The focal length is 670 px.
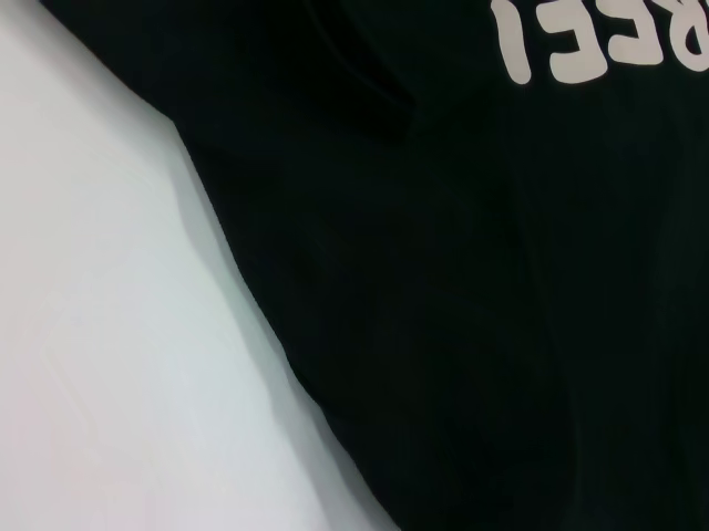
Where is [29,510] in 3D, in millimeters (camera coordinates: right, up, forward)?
(-75, -57, 161)

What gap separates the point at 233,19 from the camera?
0.21m

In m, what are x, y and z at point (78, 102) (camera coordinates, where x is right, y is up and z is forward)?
(-0.075, 0.047, 0.190)

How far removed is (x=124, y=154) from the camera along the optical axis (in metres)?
0.19

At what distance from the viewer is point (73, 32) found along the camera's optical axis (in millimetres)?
193

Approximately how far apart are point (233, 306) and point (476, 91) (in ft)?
0.41

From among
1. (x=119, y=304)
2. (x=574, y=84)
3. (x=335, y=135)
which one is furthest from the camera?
(x=574, y=84)

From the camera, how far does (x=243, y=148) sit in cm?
20.5

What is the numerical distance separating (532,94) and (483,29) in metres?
0.03

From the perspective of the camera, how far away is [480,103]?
250mm

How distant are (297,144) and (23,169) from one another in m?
0.08

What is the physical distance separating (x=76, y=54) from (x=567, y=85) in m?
0.18

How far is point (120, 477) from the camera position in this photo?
0.17 m

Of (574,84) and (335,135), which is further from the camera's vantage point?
(574,84)

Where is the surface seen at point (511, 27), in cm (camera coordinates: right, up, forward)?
(6.4, 9.5, 26.7)

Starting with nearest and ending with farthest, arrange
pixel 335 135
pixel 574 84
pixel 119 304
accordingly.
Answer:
pixel 119 304
pixel 335 135
pixel 574 84

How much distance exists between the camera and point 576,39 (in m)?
0.28

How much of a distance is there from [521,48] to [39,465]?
0.22 meters

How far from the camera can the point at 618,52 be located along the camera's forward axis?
0.29m

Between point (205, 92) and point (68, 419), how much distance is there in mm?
101

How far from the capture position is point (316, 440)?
0.20m

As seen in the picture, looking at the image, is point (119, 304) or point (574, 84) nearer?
point (119, 304)

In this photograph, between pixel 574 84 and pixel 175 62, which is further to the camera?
pixel 574 84
